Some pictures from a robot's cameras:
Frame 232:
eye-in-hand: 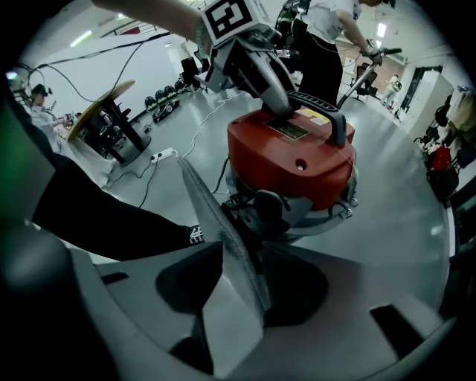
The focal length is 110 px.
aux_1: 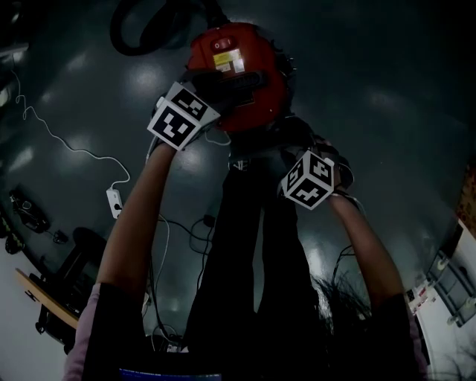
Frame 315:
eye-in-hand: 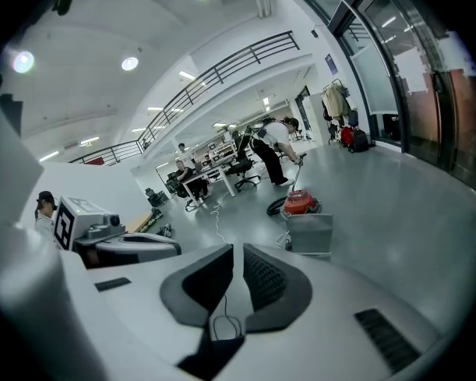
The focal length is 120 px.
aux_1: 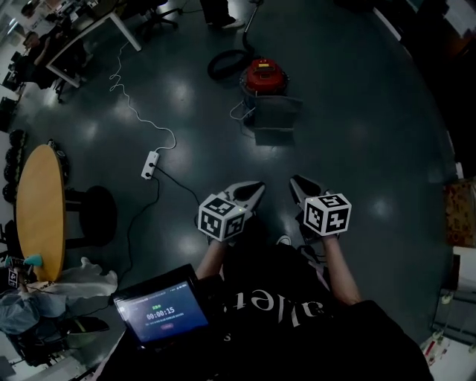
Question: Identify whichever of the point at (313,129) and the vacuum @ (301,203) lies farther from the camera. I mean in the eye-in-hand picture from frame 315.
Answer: The point at (313,129).

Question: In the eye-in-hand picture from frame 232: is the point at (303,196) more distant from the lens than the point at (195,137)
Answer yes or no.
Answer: No.

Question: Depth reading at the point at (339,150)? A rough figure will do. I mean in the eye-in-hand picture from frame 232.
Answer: 114 mm.

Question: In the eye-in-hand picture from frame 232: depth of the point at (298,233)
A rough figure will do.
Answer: 173 mm.

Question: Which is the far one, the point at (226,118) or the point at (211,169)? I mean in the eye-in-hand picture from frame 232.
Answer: The point at (226,118).

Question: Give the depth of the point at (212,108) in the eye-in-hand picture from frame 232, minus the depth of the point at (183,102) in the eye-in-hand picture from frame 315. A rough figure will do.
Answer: -2205 mm.

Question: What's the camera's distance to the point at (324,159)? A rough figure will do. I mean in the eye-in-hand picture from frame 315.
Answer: 2203 mm.

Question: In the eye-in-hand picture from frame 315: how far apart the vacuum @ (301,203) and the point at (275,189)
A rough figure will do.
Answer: 1298 mm.

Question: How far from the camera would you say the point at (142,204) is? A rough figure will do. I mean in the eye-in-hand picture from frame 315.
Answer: 3453 mm.

